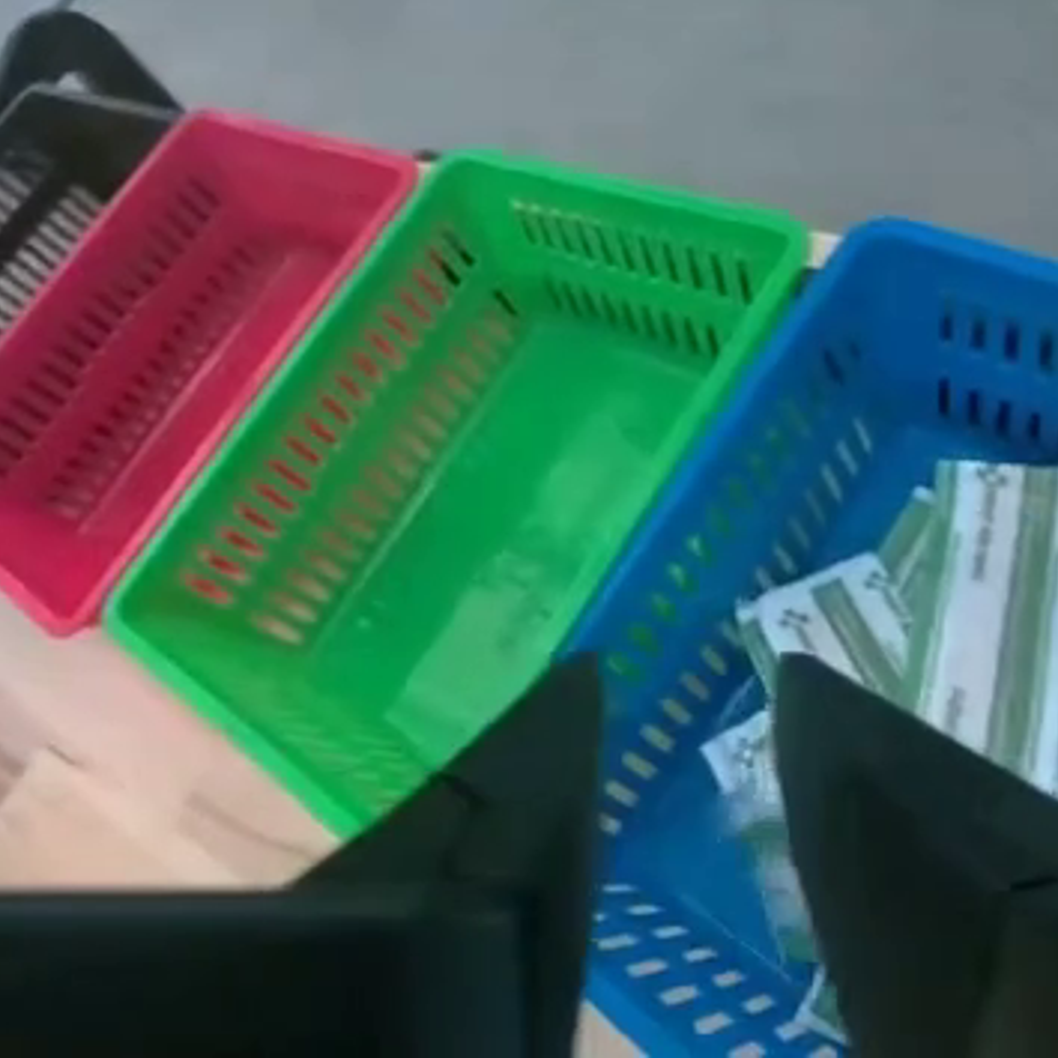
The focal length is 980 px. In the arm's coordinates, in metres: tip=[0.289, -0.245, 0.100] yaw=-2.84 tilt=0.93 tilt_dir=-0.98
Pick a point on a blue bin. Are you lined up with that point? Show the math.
Blue bin: pixel (960, 351)
Going straight down, the gripper lands at: (846, 863)
Gap right in the picture ≈ 0.041 m
Gap up in the picture ≈ 0.096 m
Picture right, in the arm's axes = (cos(yaw), sin(yaw)) = (cos(-2.84), sin(-2.84)) = (-0.955, -0.297)
Picture up, in the arm's axes = (-sin(yaw), cos(yaw)) = (0.297, -0.955)
Move = gap right · picture right + gap up · picture up = 0.041 · (-0.955, -0.297) + 0.096 · (0.297, -0.955) = (-0.011, -0.104) m
New position = tip + move = (0.289, -0.245) + (-0.011, -0.104) = (0.278, -0.349) m
Distance to move = √((-0.011)² + (-0.104)²) = 0.105 m
Lined up (within 0.02 m)? 0.105 ≥ 0.02, so no
